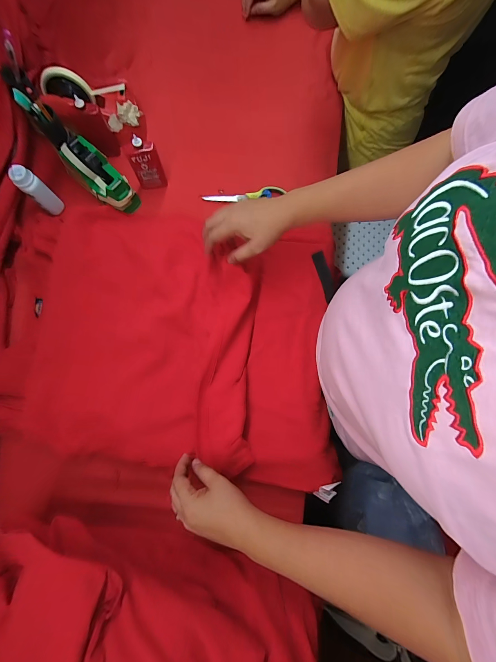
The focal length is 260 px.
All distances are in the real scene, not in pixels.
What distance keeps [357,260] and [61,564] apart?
64.8cm

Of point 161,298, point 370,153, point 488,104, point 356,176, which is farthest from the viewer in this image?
point 370,153

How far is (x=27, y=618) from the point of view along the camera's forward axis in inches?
12.00

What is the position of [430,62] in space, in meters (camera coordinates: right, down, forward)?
(0.366, -0.536, 0.527)

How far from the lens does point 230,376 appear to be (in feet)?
1.653

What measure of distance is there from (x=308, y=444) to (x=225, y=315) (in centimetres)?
29.3

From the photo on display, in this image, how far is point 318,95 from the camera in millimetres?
627

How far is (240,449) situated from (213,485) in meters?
0.092

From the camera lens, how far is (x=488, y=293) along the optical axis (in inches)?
6.64

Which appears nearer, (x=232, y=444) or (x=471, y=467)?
(x=471, y=467)

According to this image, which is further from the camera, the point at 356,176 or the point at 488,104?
the point at 356,176

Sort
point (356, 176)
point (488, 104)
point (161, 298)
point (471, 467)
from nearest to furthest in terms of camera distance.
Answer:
point (471, 467) < point (488, 104) < point (356, 176) < point (161, 298)

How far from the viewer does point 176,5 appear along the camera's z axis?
74.0 centimetres

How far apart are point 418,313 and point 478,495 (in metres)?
0.126

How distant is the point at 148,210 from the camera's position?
574 millimetres

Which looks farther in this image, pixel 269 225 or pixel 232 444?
pixel 232 444

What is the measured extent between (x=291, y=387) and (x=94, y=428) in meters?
0.365

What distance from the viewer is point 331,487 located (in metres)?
0.476

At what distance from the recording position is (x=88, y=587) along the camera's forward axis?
1.032ft

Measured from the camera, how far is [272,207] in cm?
40.9

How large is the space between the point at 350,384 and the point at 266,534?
0.220 metres

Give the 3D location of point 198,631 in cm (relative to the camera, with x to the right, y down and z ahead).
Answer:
(-6.2, 37.6, 33.0)

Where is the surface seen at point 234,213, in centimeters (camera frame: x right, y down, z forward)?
(-2.2, -18.9, 42.4)
